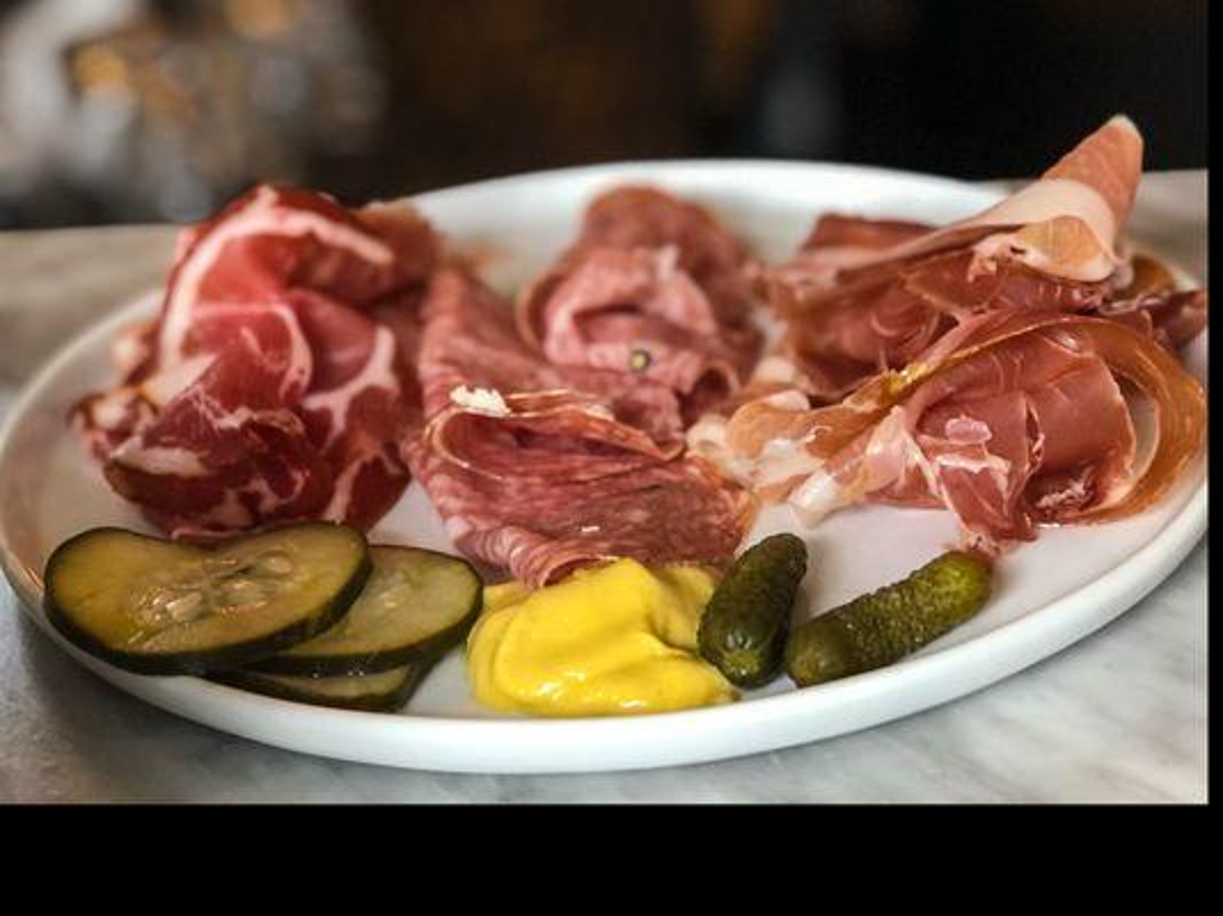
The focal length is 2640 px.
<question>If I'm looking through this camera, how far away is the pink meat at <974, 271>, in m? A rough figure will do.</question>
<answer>about 0.58 metres</answer>
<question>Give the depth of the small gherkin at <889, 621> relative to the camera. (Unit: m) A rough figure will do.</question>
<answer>about 0.51 metres</answer>
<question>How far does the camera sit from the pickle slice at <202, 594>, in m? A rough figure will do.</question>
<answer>about 0.53 metres</answer>
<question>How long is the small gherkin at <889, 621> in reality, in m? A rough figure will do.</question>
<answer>about 0.04 metres</answer>
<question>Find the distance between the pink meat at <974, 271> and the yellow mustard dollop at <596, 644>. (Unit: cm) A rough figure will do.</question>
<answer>about 13 centimetres</answer>
